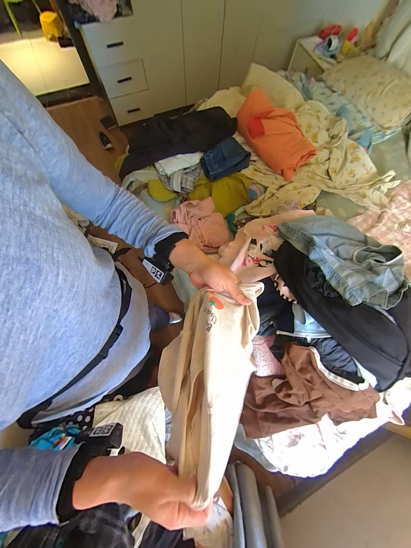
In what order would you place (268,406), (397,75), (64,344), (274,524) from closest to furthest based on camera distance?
(64,344), (268,406), (274,524), (397,75)

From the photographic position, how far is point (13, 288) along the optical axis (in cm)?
18.4

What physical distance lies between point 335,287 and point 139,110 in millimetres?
2110

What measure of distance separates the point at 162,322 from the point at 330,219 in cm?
110.4

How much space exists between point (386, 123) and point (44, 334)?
6.510 feet

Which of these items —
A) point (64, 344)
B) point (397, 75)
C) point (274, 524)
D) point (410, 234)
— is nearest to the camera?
point (64, 344)

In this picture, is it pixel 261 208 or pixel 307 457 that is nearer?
pixel 307 457

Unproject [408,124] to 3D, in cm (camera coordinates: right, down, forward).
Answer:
(126.1, -92.8, 124.4)

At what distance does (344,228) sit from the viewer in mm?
689

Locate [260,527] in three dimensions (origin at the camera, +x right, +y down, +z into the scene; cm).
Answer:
(21.4, 99.2, 78.3)

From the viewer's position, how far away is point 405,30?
4.270ft

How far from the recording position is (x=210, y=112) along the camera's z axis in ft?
3.579

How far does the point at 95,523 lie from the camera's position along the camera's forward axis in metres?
0.551

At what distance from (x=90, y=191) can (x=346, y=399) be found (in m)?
0.815

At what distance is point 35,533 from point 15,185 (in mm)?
937

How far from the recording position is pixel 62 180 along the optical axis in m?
0.271

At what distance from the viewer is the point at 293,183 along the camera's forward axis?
99.3cm

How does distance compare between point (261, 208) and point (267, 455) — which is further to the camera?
point (261, 208)

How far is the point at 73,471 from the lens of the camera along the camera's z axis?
0.266 metres

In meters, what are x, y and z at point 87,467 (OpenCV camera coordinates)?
(-0.161, 0.263, 0.272)

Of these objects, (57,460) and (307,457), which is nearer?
(57,460)

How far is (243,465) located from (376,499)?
1.995 feet

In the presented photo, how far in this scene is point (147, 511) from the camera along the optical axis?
24.1 cm
